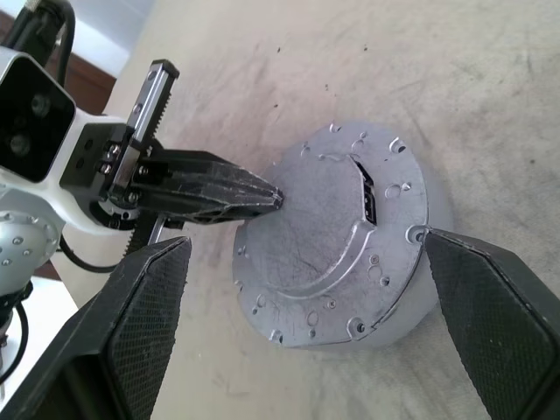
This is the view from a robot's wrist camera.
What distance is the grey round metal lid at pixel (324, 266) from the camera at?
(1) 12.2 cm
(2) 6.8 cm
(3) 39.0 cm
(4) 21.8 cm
(1) 12.2 cm
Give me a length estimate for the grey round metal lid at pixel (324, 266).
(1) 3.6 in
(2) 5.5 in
(1) 3.6 in
